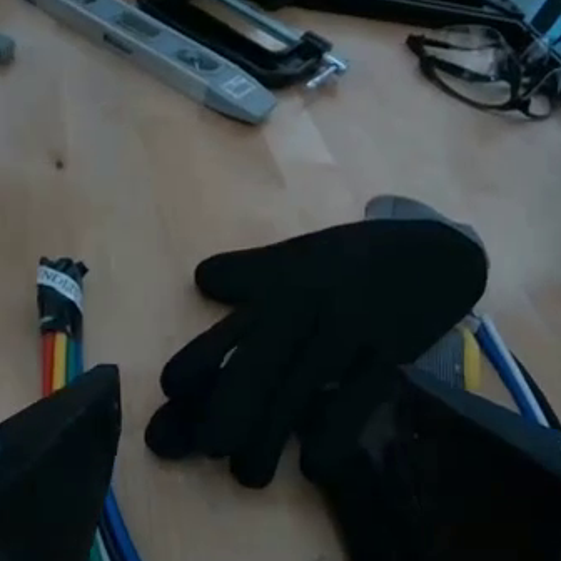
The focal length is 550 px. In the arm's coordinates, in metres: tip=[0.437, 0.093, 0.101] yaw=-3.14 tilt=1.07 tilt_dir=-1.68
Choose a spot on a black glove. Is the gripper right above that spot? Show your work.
Black glove: pixel (348, 329)
Going straight down, the gripper lands at: (171, 541)
Offset right in the image ≈ 0.062 m
Offset up in the image ≈ 0.074 m
Image right, in the arm's axes = (cos(yaw), sin(yaw)) = (cos(-3.14), sin(-3.14)) = (-1.000, -0.002)
Image up, in the arm's axes = (-sin(yaw), cos(yaw)) = (0.002, -1.000)
Move = offset right × image right + offset up × image up = 0.062 × (-1.000, -0.002) + 0.074 × (0.002, -1.000) = (-0.062, -0.074) m
Goal = tip + move = (0.437, 0.093) + (-0.062, -0.074) = (0.375, 0.019) m
Distance to move = √((-0.062)² + (-0.074)²) = 0.097 m
Lined up (within 0.02 m)? 0.097 ≥ 0.02, so no
